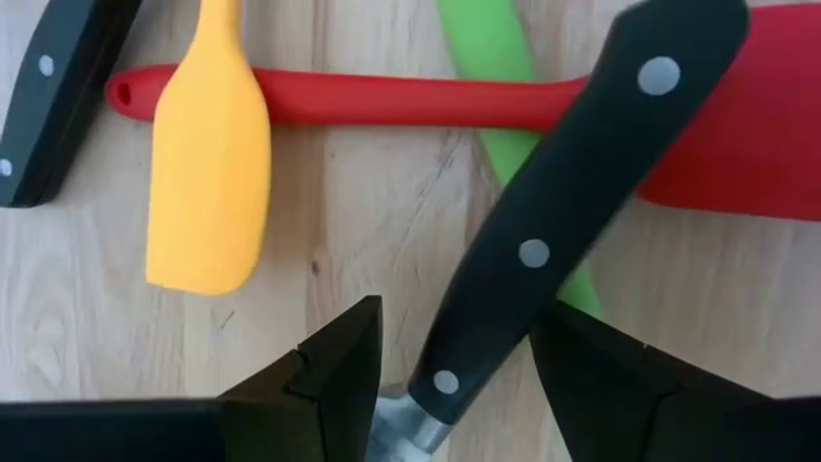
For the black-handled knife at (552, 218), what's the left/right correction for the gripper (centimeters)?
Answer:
right by 1.5cm
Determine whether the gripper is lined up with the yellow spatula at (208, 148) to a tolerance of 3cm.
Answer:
no
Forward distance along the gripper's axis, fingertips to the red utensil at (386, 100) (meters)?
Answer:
about 0.007m
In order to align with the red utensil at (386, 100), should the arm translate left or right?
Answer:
left
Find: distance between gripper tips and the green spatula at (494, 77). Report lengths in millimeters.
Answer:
about 58mm
